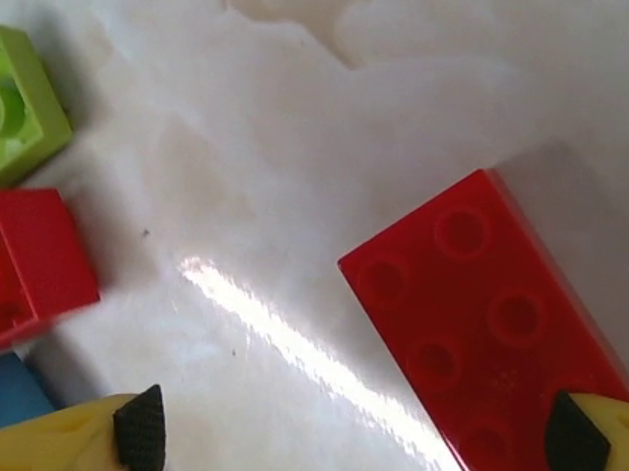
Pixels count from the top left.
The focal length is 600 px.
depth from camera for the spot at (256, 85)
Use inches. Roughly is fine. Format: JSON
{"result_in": 5}
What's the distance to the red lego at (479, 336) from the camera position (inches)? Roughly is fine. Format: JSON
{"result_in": 4}
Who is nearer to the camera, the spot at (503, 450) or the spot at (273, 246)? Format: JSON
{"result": "spot at (503, 450)"}
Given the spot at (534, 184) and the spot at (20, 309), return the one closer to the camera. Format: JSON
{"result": "spot at (534, 184)"}
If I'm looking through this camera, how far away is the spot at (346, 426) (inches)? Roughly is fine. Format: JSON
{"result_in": 5}
